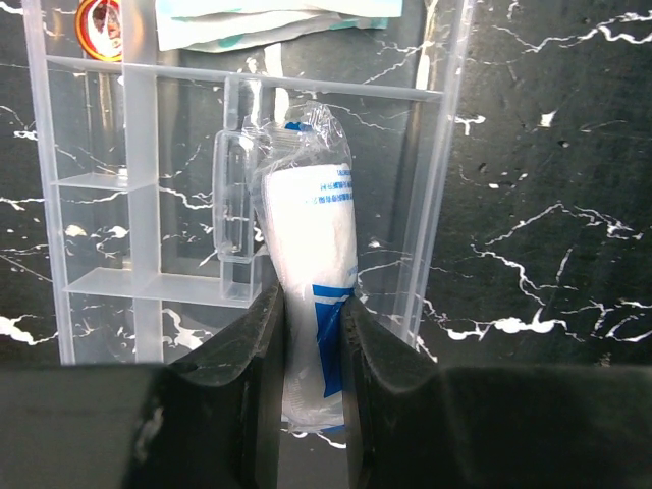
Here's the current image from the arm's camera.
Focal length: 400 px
Give me the direct distance from pixel (x=249, y=224) to the white wrapped bandage roll at pixel (x=307, y=225).
=> 62mm.
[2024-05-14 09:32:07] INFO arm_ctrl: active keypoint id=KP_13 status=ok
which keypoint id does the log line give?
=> KP_13
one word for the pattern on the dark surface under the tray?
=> Marbled
distance from pixel (x=228, y=106) to pixel (x=622, y=155)?
=> 171mm.
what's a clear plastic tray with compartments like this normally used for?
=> It's used to keep small items sorted and separated.
what is distance of pixel (x=622, y=155) to the camera
=> 172mm.
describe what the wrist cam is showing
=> Dark gripper fingers hold a white roll in clear plastic wrap with blue markings over a clear divided tray on a black surface with white veins.
Which is closer: the shallow divided tray at pixel (x=133, y=204), the white wrapped bandage roll at pixel (x=307, y=225)?
=> The white wrapped bandage roll.
